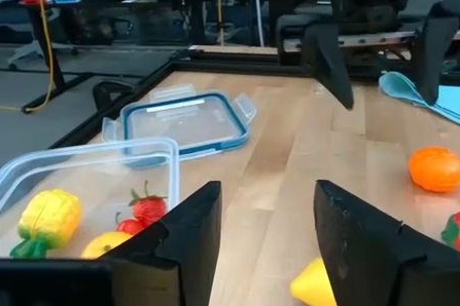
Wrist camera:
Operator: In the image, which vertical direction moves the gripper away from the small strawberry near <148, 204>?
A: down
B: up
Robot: B
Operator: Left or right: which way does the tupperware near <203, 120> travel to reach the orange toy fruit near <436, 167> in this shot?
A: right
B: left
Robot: A
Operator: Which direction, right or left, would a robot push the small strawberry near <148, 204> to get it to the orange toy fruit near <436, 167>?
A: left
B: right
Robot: B
